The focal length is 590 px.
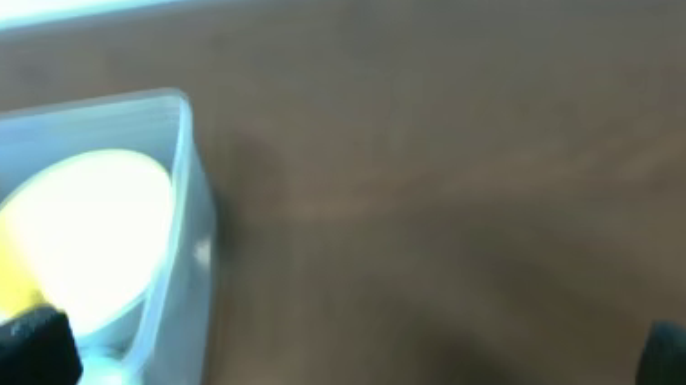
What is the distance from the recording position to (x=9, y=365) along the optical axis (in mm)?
81

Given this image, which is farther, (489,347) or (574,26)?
(574,26)

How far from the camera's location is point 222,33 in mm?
579

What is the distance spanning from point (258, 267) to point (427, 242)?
110mm

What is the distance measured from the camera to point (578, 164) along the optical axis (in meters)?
0.403

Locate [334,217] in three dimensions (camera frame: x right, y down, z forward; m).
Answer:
(-0.005, 0.016, 0.404)

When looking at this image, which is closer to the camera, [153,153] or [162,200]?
[162,200]

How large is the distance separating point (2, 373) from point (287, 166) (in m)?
0.365

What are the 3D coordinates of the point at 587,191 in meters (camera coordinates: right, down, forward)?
(0.161, -0.001, 0.386)

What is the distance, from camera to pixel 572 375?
1.022ft

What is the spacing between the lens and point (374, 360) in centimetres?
33.3

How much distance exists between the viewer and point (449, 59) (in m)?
0.501

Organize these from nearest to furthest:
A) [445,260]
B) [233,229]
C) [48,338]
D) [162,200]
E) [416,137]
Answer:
1. [48,338]
2. [162,200]
3. [445,260]
4. [233,229]
5. [416,137]

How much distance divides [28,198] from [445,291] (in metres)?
0.256

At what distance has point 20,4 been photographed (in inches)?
25.01

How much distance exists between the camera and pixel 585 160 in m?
0.404

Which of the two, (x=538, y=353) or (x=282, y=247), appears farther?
(x=282, y=247)

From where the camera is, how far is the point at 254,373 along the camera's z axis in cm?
33.9

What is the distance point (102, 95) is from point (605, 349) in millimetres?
456

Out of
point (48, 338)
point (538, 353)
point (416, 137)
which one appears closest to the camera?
point (48, 338)

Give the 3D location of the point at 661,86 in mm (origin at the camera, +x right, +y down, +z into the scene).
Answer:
(243, -81, 440)

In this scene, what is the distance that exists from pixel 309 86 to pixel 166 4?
0.242 m

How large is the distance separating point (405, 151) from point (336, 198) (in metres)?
0.064
